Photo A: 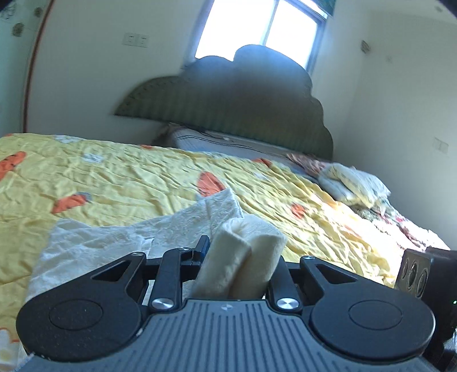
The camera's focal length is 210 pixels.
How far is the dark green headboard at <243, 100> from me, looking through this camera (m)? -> 1.5 meters
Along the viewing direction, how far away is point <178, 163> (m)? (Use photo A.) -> 0.7 meters
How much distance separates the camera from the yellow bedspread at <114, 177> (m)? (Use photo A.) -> 0.5 meters
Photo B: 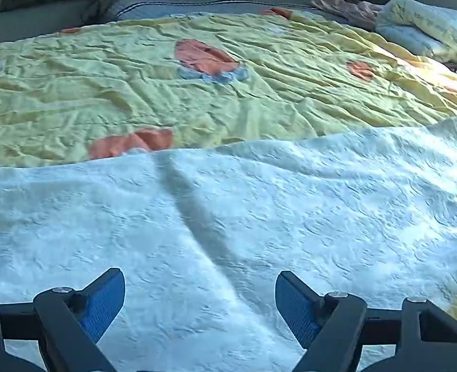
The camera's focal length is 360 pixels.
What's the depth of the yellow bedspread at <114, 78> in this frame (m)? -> 0.4 meters
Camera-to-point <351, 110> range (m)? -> 0.4 meters
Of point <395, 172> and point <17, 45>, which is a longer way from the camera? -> Point <17, 45>
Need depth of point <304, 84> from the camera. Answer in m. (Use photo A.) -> 1.6 meters
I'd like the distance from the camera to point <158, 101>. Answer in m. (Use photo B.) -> 0.4 meters
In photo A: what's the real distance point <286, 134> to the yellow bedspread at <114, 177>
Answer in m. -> 1.6 meters
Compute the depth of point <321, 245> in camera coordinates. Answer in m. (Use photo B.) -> 0.2 meters
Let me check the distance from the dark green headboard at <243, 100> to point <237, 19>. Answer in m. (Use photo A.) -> 0.7 meters
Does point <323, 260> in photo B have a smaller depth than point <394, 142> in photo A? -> Yes
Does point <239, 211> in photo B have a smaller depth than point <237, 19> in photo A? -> Yes
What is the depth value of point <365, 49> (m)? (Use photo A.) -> 1.7 meters
